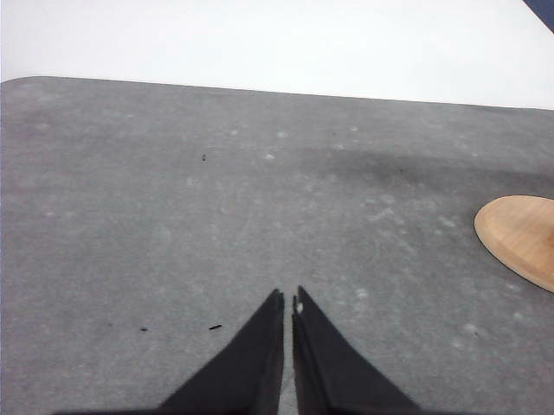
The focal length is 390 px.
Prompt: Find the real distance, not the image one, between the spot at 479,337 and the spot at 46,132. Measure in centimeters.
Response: 50.6 centimeters.

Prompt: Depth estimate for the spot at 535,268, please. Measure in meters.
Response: 0.321 meters.

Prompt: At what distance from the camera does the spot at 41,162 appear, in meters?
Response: 0.418 meters.

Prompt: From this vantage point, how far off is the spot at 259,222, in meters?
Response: 0.359 meters.

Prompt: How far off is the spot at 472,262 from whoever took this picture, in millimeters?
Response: 337 millimeters.

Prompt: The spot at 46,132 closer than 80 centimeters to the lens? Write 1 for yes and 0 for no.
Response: 1

